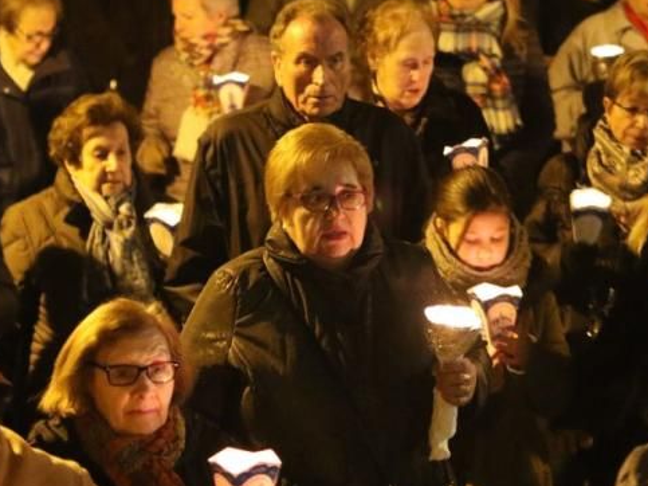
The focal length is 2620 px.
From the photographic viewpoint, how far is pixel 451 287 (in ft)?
24.9

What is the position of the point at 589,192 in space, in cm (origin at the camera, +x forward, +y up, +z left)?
(807, 15, -82)

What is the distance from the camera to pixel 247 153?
26.6 feet

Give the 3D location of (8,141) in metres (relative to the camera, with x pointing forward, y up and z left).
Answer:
(10.20, 0.39, 1.22)

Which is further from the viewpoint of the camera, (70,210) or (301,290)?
(70,210)

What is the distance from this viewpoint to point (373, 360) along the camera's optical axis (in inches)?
252

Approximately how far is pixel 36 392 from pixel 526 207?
8.85 feet

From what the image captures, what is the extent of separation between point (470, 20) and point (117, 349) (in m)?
4.74

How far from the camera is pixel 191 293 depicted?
7.80m

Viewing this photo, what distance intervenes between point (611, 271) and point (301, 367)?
67.0 inches

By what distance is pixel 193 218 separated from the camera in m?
8.01

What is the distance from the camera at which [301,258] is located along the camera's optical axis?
21.2 ft

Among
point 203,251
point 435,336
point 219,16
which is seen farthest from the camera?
point 219,16

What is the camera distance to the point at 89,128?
872 centimetres

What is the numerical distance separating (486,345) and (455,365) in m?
0.72

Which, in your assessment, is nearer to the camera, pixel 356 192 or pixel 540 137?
pixel 356 192

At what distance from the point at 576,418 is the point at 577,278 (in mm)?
622

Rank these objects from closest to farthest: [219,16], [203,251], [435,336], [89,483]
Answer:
1. [89,483]
2. [435,336]
3. [203,251]
4. [219,16]

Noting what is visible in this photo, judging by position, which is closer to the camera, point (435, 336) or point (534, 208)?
point (435, 336)

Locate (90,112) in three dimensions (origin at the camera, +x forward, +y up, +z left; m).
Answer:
(8.72, 0.43, 0.78)

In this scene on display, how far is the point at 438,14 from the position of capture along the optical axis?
10.5 meters

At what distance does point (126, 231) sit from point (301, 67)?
0.92 metres

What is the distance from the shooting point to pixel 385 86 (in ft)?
30.0
